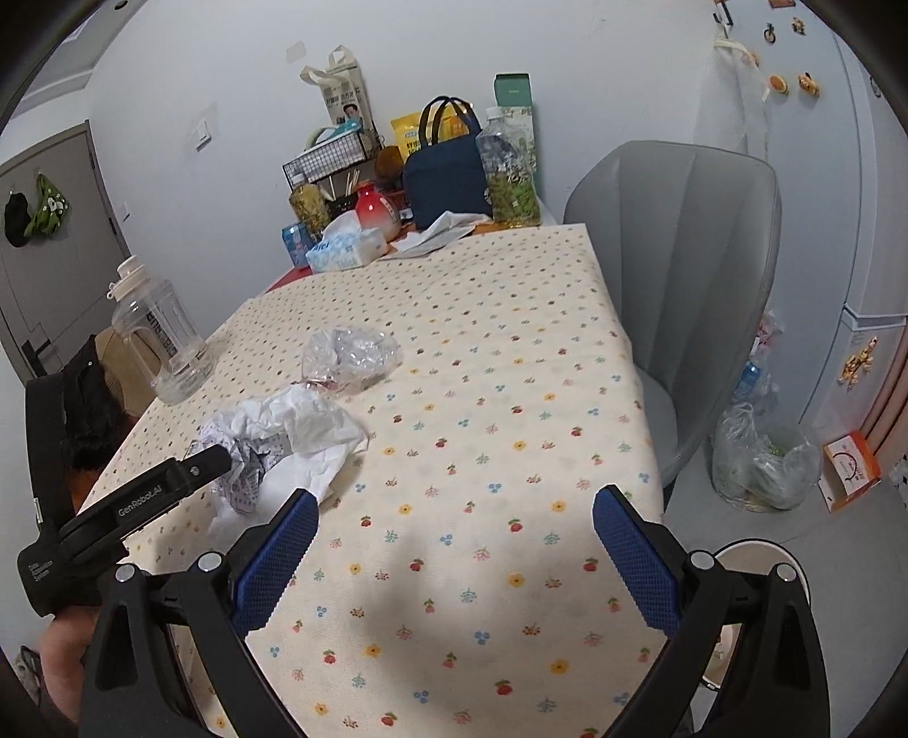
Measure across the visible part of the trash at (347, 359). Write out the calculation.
Real size ~ 9.2 cm
Edge pixels: (302, 359), (402, 359)
Size in the image = 402 - 302 = 100 px
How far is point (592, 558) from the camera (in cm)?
15.0
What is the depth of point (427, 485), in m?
0.211
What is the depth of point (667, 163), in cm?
45.9
